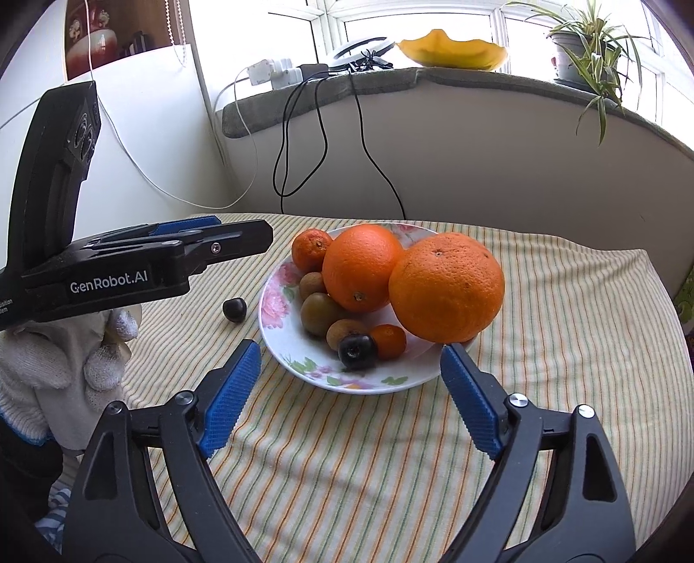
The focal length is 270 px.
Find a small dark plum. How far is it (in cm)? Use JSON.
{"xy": [358, 351], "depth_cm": 16.0}
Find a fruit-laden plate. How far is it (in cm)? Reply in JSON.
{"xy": [307, 356], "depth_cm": 17.6}
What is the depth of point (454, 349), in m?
0.103
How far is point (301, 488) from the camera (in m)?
0.121
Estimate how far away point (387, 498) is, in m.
0.111
